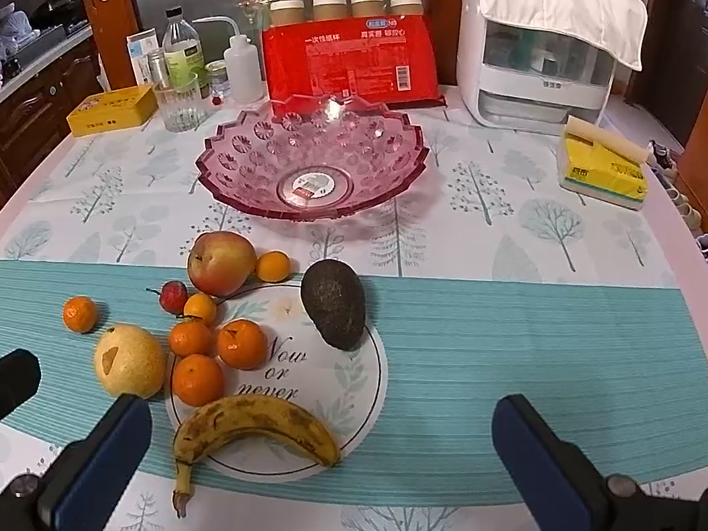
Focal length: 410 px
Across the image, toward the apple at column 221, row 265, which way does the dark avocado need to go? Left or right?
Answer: left
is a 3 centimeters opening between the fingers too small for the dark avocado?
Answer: yep
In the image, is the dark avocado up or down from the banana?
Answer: up
